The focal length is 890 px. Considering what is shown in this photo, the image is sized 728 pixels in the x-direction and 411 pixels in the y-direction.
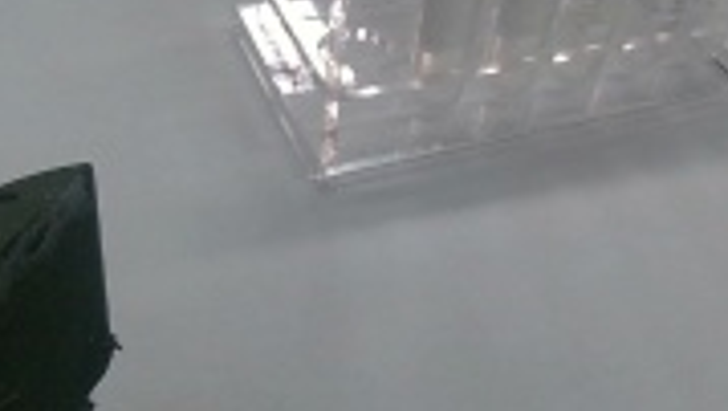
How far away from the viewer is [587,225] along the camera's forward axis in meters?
0.240

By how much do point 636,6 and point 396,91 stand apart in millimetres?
72

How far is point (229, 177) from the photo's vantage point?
0.788ft

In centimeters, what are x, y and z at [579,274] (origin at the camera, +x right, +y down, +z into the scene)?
(5.5, 1.8, 22.7)

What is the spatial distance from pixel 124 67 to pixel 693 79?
0.580 ft

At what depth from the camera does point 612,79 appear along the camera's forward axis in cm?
26.2

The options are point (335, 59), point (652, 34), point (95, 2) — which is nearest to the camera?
point (335, 59)

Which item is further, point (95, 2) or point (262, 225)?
point (95, 2)

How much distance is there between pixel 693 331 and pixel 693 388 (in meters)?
0.017

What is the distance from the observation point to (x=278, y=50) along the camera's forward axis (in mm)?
278

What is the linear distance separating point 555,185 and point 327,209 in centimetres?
6.6

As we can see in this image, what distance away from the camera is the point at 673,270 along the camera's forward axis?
0.231 meters

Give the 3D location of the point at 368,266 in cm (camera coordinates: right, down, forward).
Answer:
(0.1, 1.5, 22.2)

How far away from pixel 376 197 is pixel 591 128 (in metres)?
0.076

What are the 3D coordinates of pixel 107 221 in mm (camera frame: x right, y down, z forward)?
(-65, 4, 225)

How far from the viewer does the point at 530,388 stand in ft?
0.660

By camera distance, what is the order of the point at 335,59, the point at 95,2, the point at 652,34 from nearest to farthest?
the point at 335,59 → the point at 652,34 → the point at 95,2

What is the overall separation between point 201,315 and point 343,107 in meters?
0.069

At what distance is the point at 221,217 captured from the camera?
229 millimetres

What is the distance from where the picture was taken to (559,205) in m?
0.245

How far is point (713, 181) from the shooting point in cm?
25.8

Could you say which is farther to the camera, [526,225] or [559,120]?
[559,120]

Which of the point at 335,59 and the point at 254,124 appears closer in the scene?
the point at 335,59
